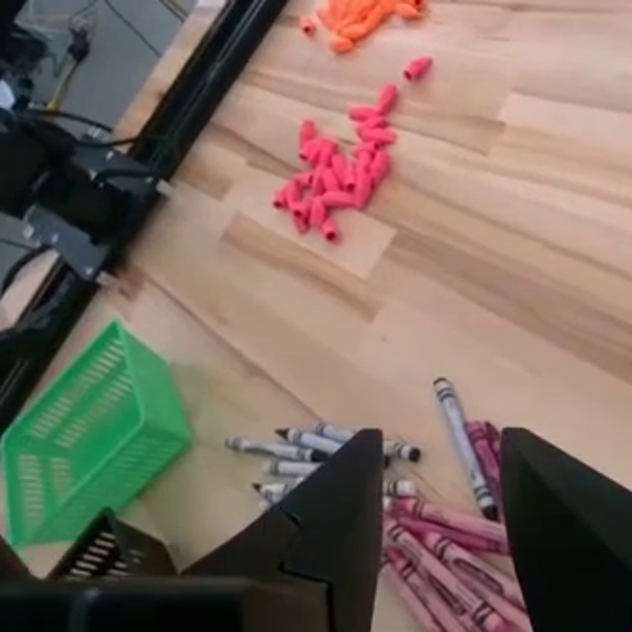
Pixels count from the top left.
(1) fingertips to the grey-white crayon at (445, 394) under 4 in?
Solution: No
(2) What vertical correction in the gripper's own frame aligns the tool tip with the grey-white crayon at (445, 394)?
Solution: Down by 3.8 in
